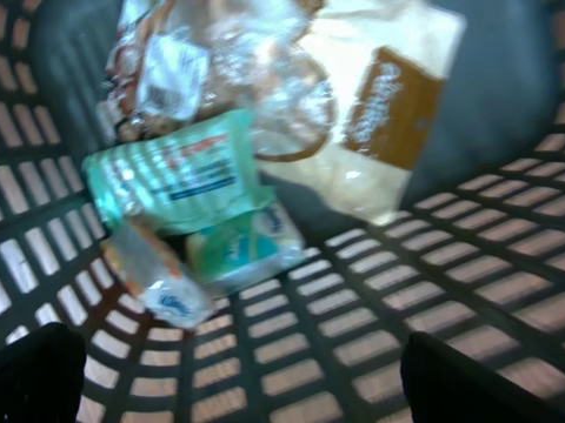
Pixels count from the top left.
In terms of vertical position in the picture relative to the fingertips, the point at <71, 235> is further up.
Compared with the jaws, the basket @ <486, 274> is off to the right.
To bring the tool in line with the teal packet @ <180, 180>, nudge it left.
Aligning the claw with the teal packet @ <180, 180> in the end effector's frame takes 0.040m left and 0.022m down.
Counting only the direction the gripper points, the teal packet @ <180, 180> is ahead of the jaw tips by 0.172m.
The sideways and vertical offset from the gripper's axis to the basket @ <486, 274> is 0.123m right and 0.038m down.
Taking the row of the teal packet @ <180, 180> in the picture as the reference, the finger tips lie below it.
